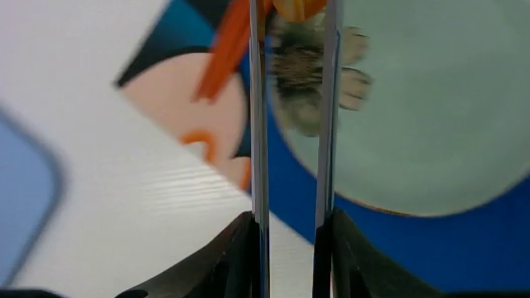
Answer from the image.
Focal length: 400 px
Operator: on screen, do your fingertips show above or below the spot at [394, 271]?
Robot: Above
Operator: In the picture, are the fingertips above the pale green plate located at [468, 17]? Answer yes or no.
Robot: No
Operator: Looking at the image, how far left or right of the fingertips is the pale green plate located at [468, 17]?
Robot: Right: 0.115 m
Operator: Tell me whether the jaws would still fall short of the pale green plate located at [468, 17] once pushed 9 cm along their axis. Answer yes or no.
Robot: Yes
